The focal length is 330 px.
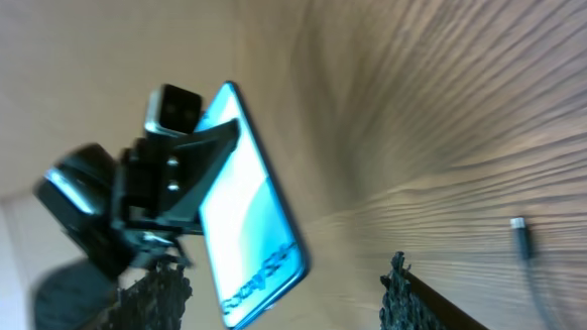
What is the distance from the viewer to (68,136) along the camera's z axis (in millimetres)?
677

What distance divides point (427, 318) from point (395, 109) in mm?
239

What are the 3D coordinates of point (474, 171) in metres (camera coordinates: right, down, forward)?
(0.131, 0.004, 0.238)

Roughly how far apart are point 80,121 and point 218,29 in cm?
34.0

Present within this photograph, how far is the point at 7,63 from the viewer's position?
444mm

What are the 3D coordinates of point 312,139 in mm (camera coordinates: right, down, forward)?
(28, -37, 488)

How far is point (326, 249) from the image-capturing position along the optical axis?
0.662 metres

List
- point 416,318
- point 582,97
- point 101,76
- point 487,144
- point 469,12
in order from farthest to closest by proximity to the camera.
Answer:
point 101,76 > point 487,144 > point 469,12 > point 582,97 > point 416,318

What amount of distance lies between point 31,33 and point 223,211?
0.416 meters

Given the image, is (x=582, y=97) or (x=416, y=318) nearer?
(x=416, y=318)

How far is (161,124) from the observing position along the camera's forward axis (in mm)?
282

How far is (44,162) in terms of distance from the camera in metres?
0.729

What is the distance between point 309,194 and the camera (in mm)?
609

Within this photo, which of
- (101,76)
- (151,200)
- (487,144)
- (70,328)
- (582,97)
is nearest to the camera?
(582,97)

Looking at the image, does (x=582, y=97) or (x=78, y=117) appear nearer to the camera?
(x=582, y=97)

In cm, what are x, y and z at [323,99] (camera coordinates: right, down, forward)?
(3.6, -8.0, 40.1)

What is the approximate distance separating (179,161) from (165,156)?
14 millimetres

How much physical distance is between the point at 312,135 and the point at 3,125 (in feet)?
1.770

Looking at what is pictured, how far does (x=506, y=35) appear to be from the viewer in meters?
0.178

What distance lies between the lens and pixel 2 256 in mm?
690

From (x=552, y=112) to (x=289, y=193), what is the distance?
1.906ft

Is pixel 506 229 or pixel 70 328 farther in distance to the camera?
pixel 70 328

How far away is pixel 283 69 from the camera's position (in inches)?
18.54
